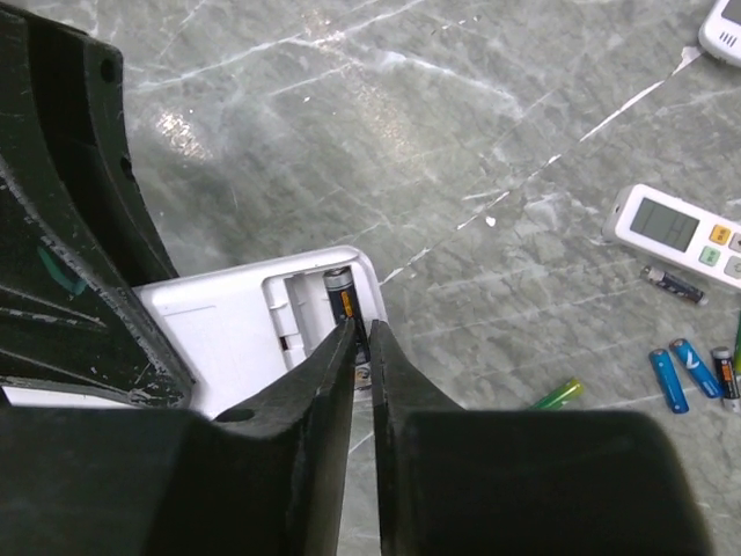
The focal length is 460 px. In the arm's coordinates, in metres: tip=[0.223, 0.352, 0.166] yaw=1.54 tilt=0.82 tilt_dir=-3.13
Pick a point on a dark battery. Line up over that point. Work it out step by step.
Dark battery: pixel (338, 278)
Where the gripper would land: (362, 332)
Error right in the image: about -0.007 m
Error up in the image: about 0.019 m
Image right, in the arm's axes = (cos(yaw), sin(yaw)) = (cos(1.54), sin(1.54)) = (0.031, 1.000)
Image up, in the arm's axes = (-sin(yaw), cos(yaw)) = (-1.000, 0.031)
Move = error right * image right + error up * image up = -0.007 * (0.031, 1.000) + 0.019 * (-1.000, 0.031) = (-0.019, -0.006) m
Goal = tip + move = (0.223, 0.352) + (-0.019, -0.006) = (0.204, 0.346) m
Length of the move = sqrt((-0.019)^2 + (-0.006)^2) = 0.01992 m
Lined up before moving (within 0.02 m)? 0.01992 < 0.02, so yes
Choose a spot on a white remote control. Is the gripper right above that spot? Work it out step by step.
White remote control: pixel (652, 220)
Where the gripper would land: (362, 332)
Error right in the image: about 0.165 m
Error up in the image: about 0.045 m
Image right, in the arm's axes = (cos(yaw), sin(yaw)) = (cos(1.54), sin(1.54)) = (0.031, 1.000)
Image up, in the arm's axes = (-sin(yaw), cos(yaw)) = (-1.000, 0.031)
Move = error right * image right + error up * image up = 0.165 * (0.031, 1.000) + 0.045 * (-1.000, 0.031) = (-0.040, 0.166) m
Goal = tip + move = (0.223, 0.352) + (-0.040, 0.166) = (0.183, 0.518) m
Length of the move = sqrt((-0.040)^2 + 0.166^2) = 0.171 m
Lined up (within 0.02 m)? 0.171 >= 0.02, so no
